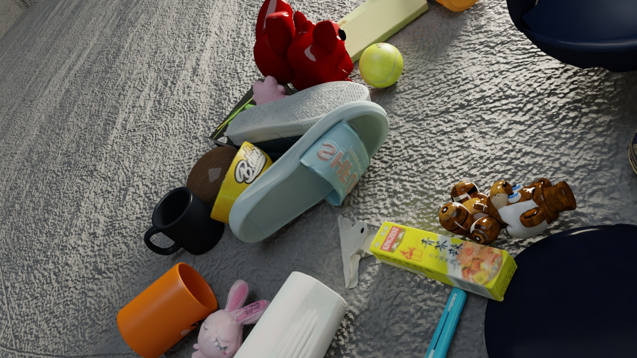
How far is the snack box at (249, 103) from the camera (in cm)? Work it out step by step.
Edges: (217, 145), (286, 84)
True span parallel to the image plane ≈ 16.3 cm
Span in the image = √((286 - 217)² + (145 - 84)²) = 92 px
Focal length ≈ 460 px
Depth = focal length · true span / span in the image = 460 · 16.3 / 92 = 81.5 cm
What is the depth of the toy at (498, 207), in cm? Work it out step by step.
Edges: (439, 212), (576, 208)
True span parallel to the image plane ≈ 13.4 cm
Span in the image = √((576 - 439)² + (212 - 208)²) = 137 px
Depth = focal length · true span / span in the image = 460 · 13.4 / 137 = 45.0 cm
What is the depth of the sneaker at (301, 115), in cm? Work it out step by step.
Edges: (230, 140), (369, 92)
True span parallel to the image plane ≈ 21.4 cm
Span in the image = √((369 - 230)² + (140 - 92)²) = 147 px
Depth = focal length · true span / span in the image = 460 · 21.4 / 147 = 67.0 cm
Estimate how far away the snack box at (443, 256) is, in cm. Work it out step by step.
Edges: (376, 234), (511, 279)
True span parallel to the image plane ≈ 14.5 cm
Span in the image = √((511 - 376)² + (279 - 234)²) = 142 px
Depth = focal length · true span / span in the image = 460 · 14.5 / 142 = 47.0 cm
